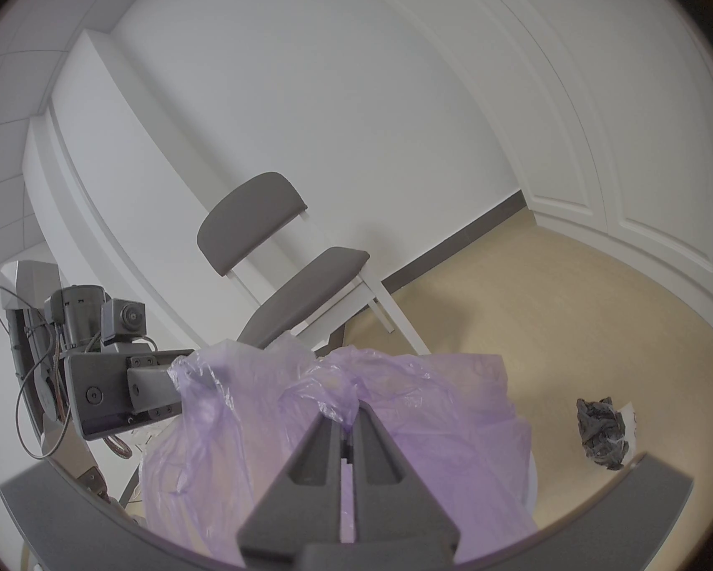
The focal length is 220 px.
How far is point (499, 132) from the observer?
1.986 ft

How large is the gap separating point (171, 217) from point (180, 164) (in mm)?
230

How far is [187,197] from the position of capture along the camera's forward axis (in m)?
0.682

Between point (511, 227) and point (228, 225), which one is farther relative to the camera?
point (511, 227)

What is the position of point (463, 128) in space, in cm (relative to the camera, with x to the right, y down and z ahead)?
(48.2, -69.4, 78.4)

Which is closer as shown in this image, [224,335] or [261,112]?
[261,112]

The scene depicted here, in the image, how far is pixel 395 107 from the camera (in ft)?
2.508

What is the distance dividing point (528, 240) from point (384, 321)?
2.263ft

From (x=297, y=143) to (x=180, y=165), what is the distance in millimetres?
523

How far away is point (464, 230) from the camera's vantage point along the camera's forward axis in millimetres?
982

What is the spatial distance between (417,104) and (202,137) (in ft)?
3.412

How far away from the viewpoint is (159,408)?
98 mm

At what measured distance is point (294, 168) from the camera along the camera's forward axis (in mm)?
890

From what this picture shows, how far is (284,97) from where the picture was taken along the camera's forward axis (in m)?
0.747

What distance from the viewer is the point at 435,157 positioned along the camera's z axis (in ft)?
2.793

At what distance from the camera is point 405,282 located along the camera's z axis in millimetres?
1106

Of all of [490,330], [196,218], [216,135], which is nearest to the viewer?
[490,330]

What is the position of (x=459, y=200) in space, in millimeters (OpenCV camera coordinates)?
(485, -394, 925)

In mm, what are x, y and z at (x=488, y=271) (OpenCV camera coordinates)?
(525, -59, 784)

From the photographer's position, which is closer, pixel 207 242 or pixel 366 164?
pixel 207 242

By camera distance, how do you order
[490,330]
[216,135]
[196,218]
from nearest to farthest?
[490,330]
[196,218]
[216,135]

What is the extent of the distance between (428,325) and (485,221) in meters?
0.618

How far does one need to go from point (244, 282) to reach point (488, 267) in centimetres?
98.9
